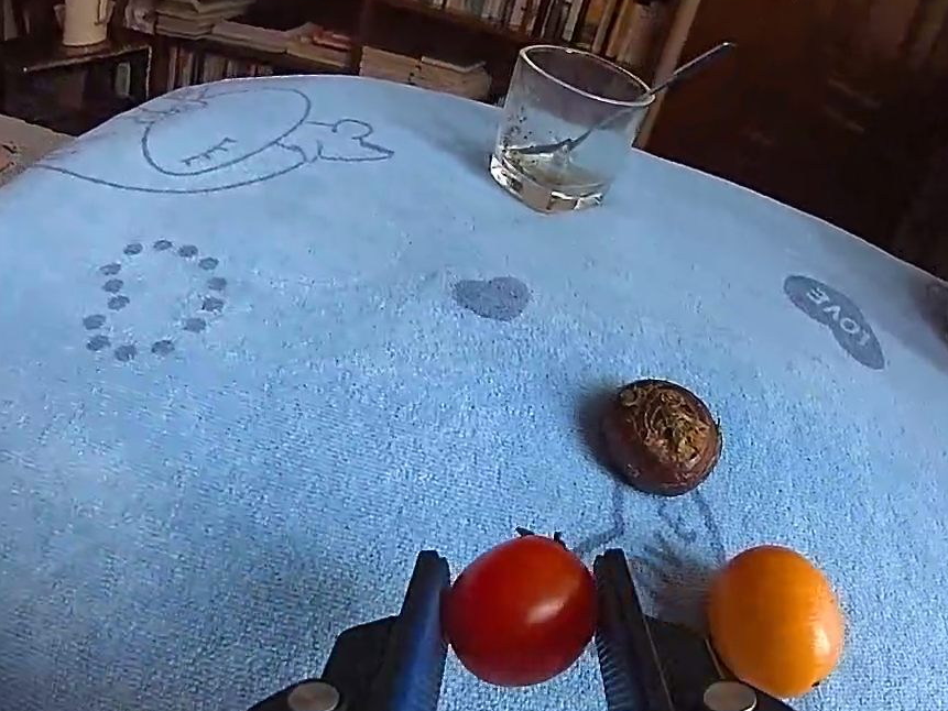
Determine whether the dark brown fruit at (658, 433) is narrower than 0.03 m.
Answer:
No
Does the red tomato at (518, 616) fit in 0.01 m of space side to side?
Answer:
No
Report the depth value at the dark brown fruit at (658, 433). (in m) Just the number.
Answer:
0.212
The spoon — depth? (in m) Just the number.
Answer:
0.333
Between the red tomato at (518, 616) and the spoon at (567, 145), how far is it? (in m) Just the number.
Answer:
0.282
Please tell me the depth of the red tomato at (518, 616) as seen from the camera. (in m) Just the number.
Answer:
0.106
